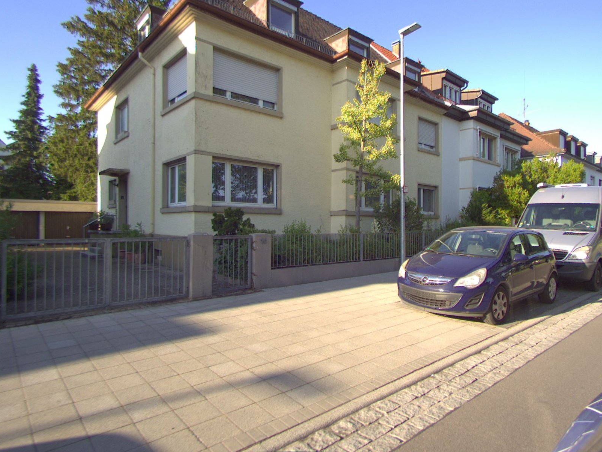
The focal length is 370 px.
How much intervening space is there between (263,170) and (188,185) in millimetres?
2719

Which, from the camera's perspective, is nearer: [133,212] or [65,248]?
[133,212]

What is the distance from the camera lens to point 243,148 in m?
11.2

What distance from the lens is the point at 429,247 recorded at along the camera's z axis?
7.05 meters

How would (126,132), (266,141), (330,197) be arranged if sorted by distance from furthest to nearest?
(126,132), (330,197), (266,141)

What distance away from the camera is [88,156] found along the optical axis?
29.4 metres

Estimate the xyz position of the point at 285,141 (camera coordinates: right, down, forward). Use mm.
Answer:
(-498, -2658, 12200)

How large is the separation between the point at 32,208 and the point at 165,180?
13.1 m

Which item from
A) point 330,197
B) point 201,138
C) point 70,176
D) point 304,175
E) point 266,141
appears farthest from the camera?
point 70,176

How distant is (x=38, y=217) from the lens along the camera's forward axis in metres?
20.6

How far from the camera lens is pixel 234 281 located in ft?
25.4

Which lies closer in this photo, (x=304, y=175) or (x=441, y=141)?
(x=304, y=175)

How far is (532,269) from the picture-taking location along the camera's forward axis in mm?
6683

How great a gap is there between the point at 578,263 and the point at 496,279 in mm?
4485

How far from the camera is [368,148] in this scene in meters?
12.4

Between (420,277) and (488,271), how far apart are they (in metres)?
1.01

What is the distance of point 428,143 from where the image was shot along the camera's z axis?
18807 millimetres

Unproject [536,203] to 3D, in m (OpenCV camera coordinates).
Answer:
(6.55, -0.59, 10.45)

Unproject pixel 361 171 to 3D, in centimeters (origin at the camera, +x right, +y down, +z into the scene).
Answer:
(187, -162, 1159)

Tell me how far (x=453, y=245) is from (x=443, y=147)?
1340 centimetres

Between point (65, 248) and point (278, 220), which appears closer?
point (278, 220)

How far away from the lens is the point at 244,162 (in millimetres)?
11453

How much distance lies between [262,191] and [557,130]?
111 feet
